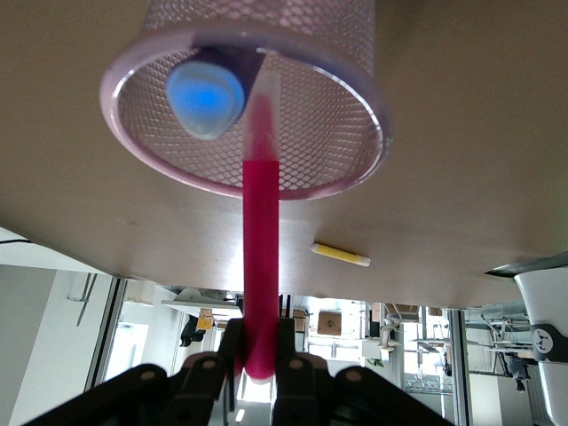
| the pen actual length | 5 inches. |
| lens-to-pen distance | 5 inches. |
